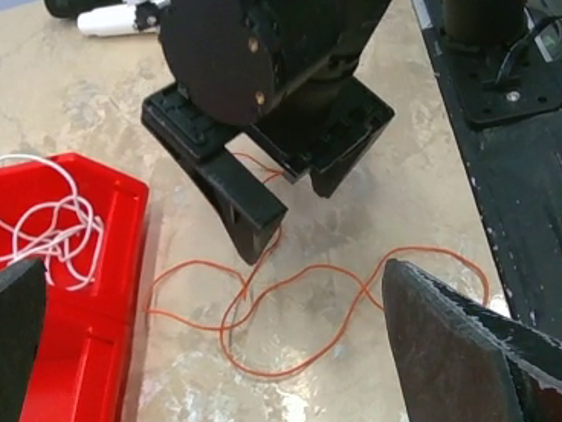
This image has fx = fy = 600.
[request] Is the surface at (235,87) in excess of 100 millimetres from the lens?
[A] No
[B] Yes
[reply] [B]
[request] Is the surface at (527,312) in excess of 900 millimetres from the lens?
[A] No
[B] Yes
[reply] [A]
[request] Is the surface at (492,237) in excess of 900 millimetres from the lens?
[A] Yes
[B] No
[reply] [B]
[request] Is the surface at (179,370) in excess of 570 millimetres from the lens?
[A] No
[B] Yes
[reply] [A]
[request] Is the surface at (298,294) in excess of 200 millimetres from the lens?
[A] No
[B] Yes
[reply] [B]
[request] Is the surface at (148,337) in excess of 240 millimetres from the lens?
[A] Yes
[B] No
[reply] [A]
